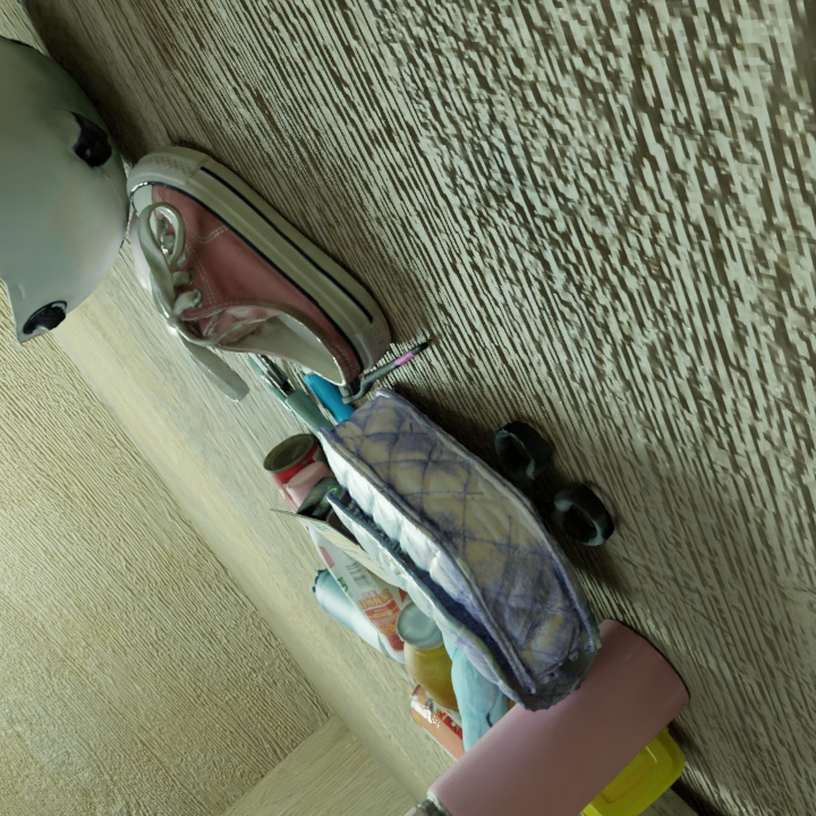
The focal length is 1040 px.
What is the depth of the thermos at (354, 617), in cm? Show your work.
Edge pixels: (317, 571), (403, 664)
Real size across the view ≈ 13.4 cm
Size in the image = √((403 − 317)² + (664 − 571)²) = 127 px
Distance from the camera = focal length × real size ÷ size in the image = 1040 × 13.4 ÷ 127 = 109.7 cm
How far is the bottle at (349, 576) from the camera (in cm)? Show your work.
Edge pixels: (301, 517), (402, 663)
Real size across the view ≈ 15.6 cm
Size in the image = √((402 − 301)² + (663 − 517)²) = 178 px
Distance from the camera = focal length × real size ÷ size in the image = 1040 × 15.6 ÷ 178 = 91.1 cm
